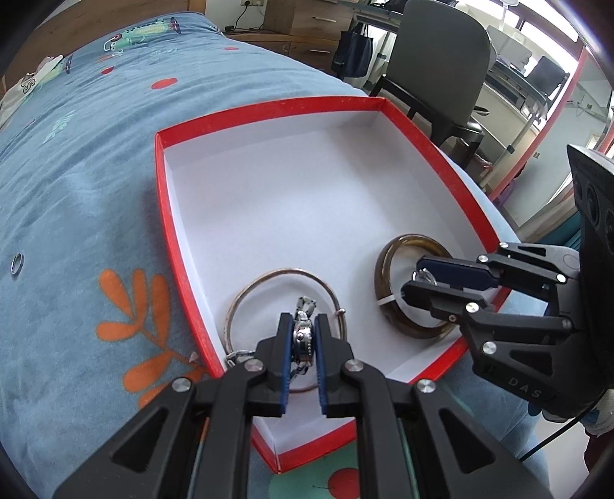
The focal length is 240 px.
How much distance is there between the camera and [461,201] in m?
0.16

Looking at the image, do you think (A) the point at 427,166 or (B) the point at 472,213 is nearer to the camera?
(B) the point at 472,213

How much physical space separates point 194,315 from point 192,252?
0.175 feet

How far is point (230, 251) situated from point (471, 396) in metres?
0.18

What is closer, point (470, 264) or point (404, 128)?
point (470, 264)

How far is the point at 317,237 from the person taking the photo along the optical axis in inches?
5.84

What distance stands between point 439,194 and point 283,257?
0.15m

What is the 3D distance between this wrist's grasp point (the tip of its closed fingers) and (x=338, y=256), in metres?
0.04

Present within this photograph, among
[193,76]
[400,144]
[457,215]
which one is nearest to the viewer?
[457,215]

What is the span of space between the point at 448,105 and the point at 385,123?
71.4 cm

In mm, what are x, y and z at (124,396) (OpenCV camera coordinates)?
(-92, 71, 79)

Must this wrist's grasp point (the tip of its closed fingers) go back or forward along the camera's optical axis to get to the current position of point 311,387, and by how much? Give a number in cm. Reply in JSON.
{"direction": "back", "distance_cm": 2.3}

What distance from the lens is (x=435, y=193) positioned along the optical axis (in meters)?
0.18

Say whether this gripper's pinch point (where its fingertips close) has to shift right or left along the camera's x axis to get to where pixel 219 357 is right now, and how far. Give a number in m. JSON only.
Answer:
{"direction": "left", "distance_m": 0.038}

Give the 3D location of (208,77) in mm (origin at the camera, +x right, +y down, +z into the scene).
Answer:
(-140, -264, 248)

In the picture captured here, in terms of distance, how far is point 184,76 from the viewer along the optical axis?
25.7 centimetres

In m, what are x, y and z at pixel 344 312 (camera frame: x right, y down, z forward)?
(0.022, 0.030, 0.128)

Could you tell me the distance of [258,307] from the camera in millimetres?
122

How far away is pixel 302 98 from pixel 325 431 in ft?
0.72

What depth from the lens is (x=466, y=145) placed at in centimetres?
87.9

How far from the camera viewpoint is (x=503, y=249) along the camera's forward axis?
0.399 ft

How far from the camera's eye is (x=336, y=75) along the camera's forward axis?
54.28 inches

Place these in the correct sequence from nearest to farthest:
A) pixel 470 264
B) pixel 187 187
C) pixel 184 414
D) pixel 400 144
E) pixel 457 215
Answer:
pixel 184 414 < pixel 470 264 < pixel 187 187 < pixel 457 215 < pixel 400 144

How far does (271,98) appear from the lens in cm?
22.6

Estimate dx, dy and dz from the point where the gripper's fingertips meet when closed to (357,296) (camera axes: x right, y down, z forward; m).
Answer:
(0.032, -0.013, 0.006)

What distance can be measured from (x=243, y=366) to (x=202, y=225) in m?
0.09

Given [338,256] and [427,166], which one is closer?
[338,256]
